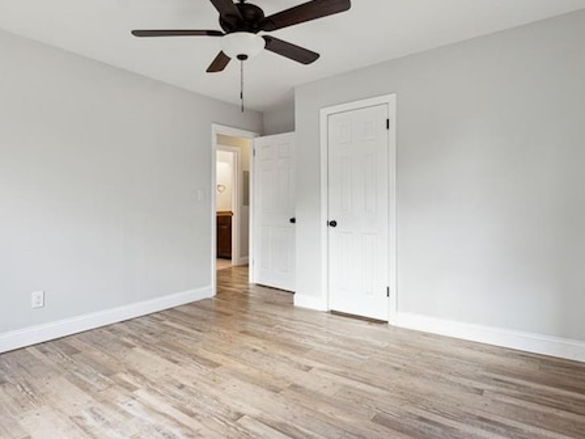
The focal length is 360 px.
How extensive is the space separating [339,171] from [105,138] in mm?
2382

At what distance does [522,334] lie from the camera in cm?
305

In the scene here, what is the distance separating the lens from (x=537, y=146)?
2966mm

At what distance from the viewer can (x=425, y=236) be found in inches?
135

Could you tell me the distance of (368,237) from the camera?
3745 mm

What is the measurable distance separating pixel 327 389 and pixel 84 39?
10.6ft

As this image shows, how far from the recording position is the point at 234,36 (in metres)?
2.12

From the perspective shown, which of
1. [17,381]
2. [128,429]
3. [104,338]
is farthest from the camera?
[104,338]

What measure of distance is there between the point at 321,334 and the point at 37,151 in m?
2.91

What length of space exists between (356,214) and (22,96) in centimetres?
319

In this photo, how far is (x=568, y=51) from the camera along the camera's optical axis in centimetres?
285

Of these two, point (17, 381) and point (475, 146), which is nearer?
point (17, 381)

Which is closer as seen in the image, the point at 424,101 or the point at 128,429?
the point at 128,429

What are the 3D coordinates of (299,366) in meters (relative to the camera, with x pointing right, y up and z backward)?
(0.03, -1.05, -2.65)

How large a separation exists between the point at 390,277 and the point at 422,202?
0.77 metres

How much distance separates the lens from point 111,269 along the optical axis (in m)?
3.38

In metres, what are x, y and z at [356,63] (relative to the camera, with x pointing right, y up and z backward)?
(0.60, 1.52, -3.59)

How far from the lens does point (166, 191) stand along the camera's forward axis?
3.90 metres

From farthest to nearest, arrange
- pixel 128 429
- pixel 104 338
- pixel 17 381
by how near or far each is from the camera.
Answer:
pixel 104 338
pixel 17 381
pixel 128 429

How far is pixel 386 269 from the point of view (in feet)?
12.0

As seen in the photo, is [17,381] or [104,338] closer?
[17,381]

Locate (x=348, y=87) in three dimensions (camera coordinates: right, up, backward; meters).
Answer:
(0.56, 1.37, -3.80)

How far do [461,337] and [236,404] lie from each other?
2.11 metres
